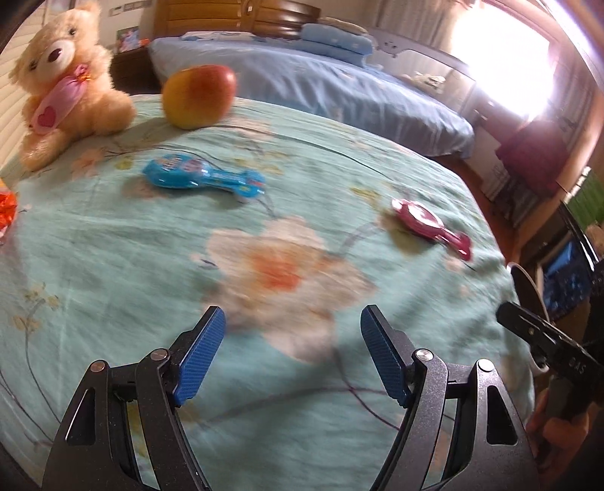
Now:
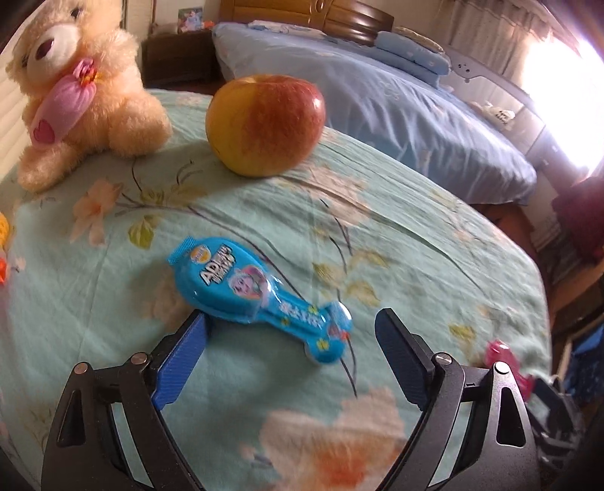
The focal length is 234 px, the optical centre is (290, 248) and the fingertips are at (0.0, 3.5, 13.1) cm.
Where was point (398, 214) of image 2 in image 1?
[297, 134]
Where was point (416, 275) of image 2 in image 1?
[313, 162]
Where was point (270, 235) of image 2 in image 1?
[205, 149]
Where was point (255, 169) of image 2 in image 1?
[194, 120]
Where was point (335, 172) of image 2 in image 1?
[249, 119]
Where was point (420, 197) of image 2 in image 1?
[319, 127]
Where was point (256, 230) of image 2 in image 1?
[196, 149]
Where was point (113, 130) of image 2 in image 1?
[96, 115]
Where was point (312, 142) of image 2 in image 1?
[230, 99]
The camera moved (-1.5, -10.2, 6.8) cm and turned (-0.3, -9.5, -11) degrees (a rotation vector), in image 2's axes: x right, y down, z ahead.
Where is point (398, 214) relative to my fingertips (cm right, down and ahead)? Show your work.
Match in image 1: (297, 134)
Lens distortion: too large to triangulate
Depth: about 18.8 cm
Right of the camera: about 9.4 cm
Down from the camera: about -3.0 cm
Offset = (right, down, depth) - fingertips = (9.4, -3.0, 18.8) - (0.0, 3.5, 13.1) = (9.4, -6.5, 5.7) cm
Is that point where the fingertips would close? no
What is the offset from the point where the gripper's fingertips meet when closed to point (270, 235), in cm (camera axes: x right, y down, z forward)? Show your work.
Match in image 1: (205, 149)
Lens distortion: too large to triangulate
Depth: about 15.1 cm
Right of the camera = (x - centre x) * depth / focal length = (270 - 290) * 15.1 / 234 = -1.3 cm
Down from the camera = (y - centre y) * depth / focal length = (235 - 248) * 15.1 / 234 = -0.8 cm
Offset = (right, down, depth) - fingertips = (-1.3, -0.8, 15.1) - (0.0, 3.5, 13.1) = (-1.3, -4.3, 2.0) cm
Is that point where the fingertips would close? no
